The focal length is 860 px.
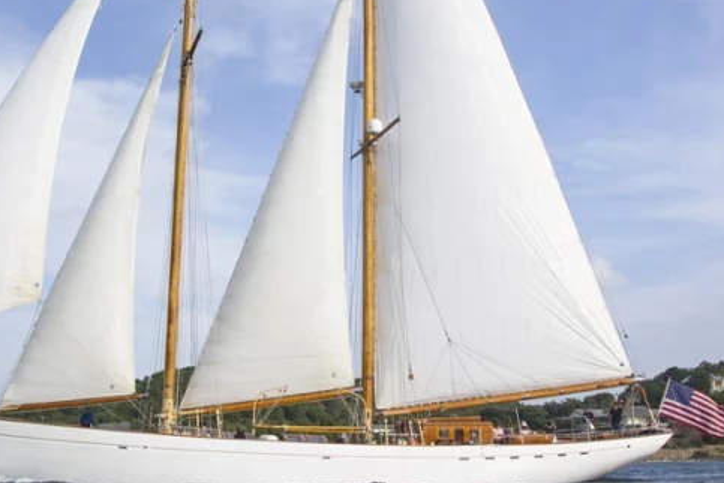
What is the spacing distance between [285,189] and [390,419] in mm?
9777

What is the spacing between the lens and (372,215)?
107ft

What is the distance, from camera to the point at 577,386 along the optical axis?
2962cm

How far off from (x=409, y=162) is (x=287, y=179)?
4798 millimetres

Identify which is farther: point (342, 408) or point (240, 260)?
point (342, 408)

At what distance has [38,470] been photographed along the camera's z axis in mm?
26565

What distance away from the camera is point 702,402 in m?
30.7

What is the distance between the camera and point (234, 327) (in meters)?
28.4

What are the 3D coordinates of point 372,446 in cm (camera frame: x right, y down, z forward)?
(26, 638, 2703)

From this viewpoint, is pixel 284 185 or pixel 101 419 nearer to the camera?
pixel 284 185

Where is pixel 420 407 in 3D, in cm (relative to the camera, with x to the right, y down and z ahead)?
(198, 585, 3078)

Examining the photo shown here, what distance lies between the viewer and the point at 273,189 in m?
29.2

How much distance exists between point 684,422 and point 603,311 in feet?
14.5

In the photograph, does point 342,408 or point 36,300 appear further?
point 342,408

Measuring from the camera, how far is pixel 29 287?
26.6 meters

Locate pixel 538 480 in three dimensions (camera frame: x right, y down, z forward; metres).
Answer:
(5.90, 8.11, 29.98)

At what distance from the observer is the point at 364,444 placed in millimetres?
28659

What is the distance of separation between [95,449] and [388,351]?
35.5 feet

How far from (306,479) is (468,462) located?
5.35 meters

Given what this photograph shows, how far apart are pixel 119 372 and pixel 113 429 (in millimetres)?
2321

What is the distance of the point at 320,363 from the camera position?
2911cm
